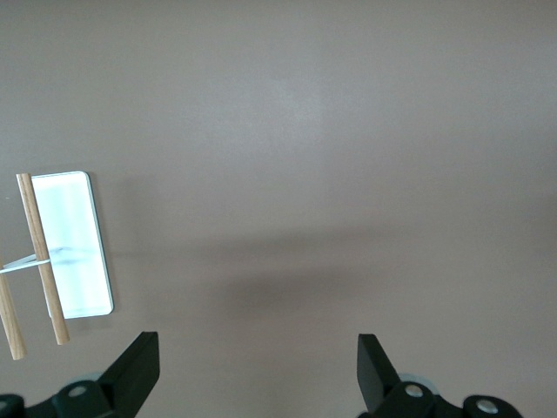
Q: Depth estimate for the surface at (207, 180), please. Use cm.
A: The surface at (207, 180) sits 53.4 cm from the camera.
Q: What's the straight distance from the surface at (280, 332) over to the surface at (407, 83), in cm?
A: The actual distance between the surface at (280, 332) and the surface at (407, 83) is close to 45.1 cm.
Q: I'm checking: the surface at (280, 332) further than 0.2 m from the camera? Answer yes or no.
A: Yes
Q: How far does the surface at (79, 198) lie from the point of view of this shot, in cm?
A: The surface at (79, 198) is at a depth of 53.1 cm.
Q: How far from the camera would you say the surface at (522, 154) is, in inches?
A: In camera coordinates, the surface at (522, 154) has a depth of 20.8 in.
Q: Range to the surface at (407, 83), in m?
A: The surface at (407, 83) lies at roughly 0.509 m from the camera.
